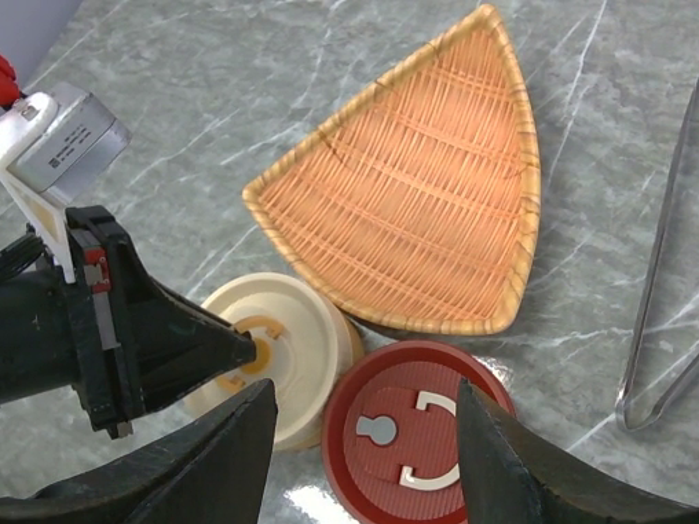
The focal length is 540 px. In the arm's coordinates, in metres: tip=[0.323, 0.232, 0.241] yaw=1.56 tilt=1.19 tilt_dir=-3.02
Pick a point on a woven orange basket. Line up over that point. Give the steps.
Woven orange basket: pixel (403, 206)
Where the gripper would land: (484, 450)
Error right in the image ≈ -0.050 m
Error up in the image ≈ 0.182 m
Image right, in the arm's axes = (cos(yaw), sin(yaw)) = (cos(1.56), sin(1.56)) = (0.011, 1.000)
Image up, in the arm's axes = (-sin(yaw), cos(yaw)) = (-1.000, 0.011)
Move = error right × image right + error up × image up = -0.050 × (0.011, 1.000) + 0.182 × (-1.000, 0.011) = (-0.183, -0.048) m
New position = tip + move = (0.323, 0.232) + (-0.183, -0.048) = (0.140, 0.184) m
Distance to move = √((-0.183)² + (-0.048)²) = 0.189 m
Lined up before the move (within 0.02 m)? 0.189 ≥ 0.02, so no
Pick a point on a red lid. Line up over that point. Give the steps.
Red lid: pixel (388, 422)
Where the gripper would land: (484, 450)
Error right in the image ≈ -0.046 m
Error up in the image ≈ 0.013 m
Image right, in the arm's axes = (cos(yaw), sin(yaw)) = (cos(1.56), sin(1.56)) = (0.011, 1.000)
Image up, in the arm's axes = (-sin(yaw), cos(yaw)) = (-1.000, 0.011)
Move = error right × image right + error up × image up = -0.046 × (0.011, 1.000) + 0.013 × (-1.000, 0.011) = (-0.014, -0.046) m
New position = tip + move = (0.323, 0.232) + (-0.014, -0.046) = (0.309, 0.186) m
Distance to move = √((-0.014)² + (-0.046)²) = 0.048 m
Lined up before the move (within 0.02 m)? 0.048 ≥ 0.02, so no
